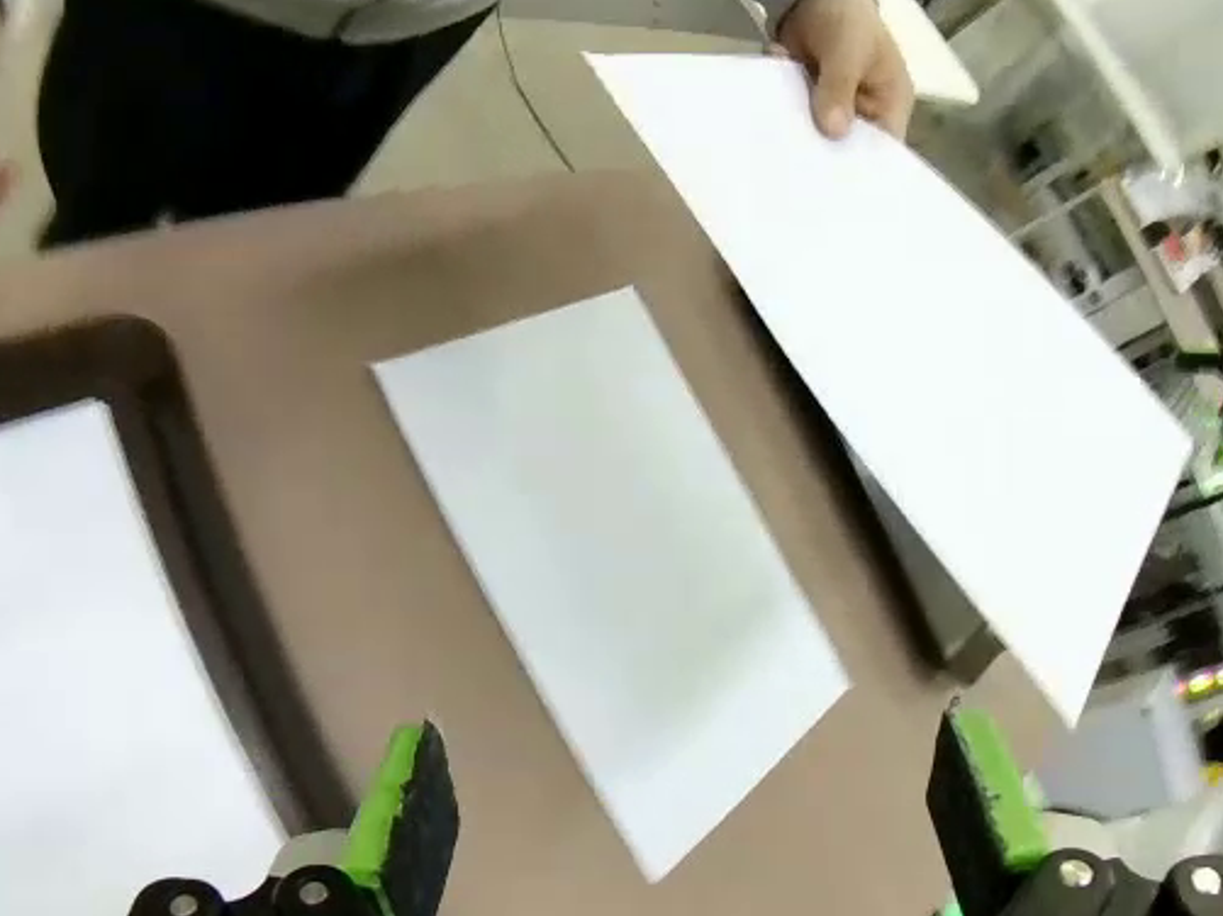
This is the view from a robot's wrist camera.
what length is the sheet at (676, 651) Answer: 31.3 centimeters
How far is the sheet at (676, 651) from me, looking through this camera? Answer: 50.5 centimeters
